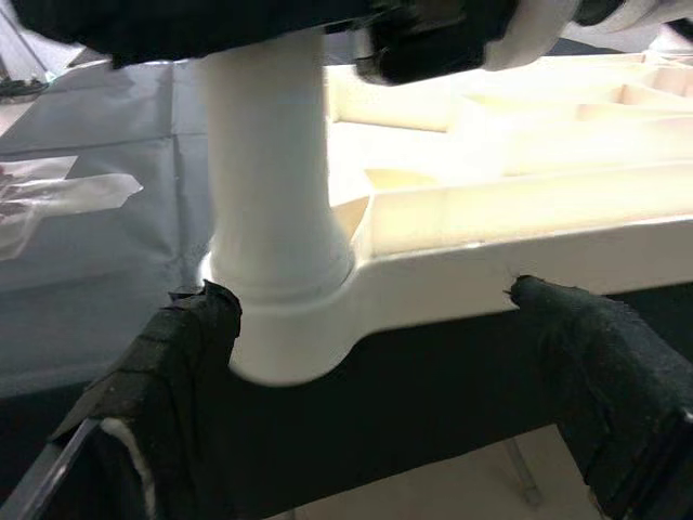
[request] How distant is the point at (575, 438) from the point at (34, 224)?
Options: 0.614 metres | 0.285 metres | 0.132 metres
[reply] 0.285 metres
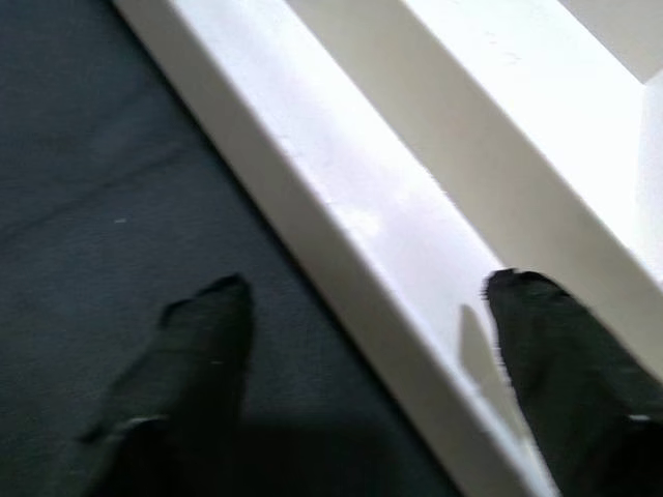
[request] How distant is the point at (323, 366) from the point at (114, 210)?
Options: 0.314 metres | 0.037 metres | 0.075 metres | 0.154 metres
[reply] 0.075 metres
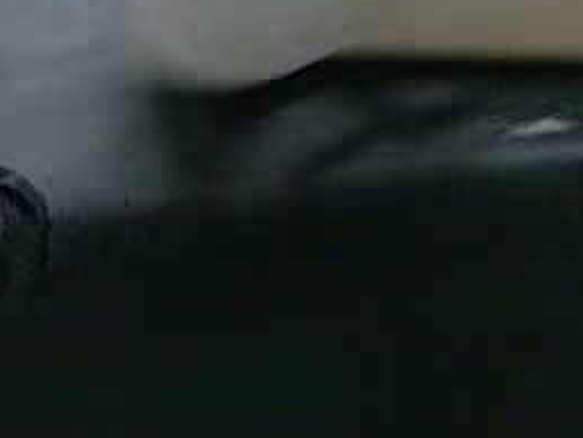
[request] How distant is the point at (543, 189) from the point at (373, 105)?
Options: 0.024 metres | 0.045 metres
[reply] 0.045 metres
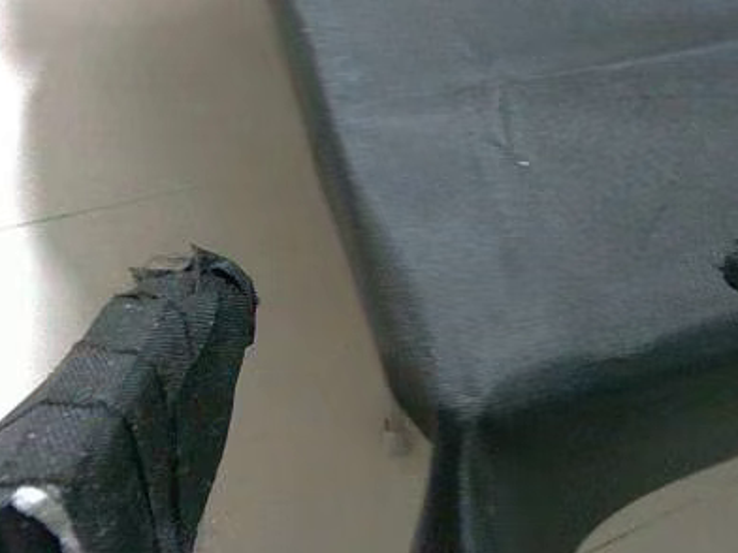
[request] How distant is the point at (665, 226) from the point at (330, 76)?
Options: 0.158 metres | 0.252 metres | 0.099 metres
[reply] 0.099 metres
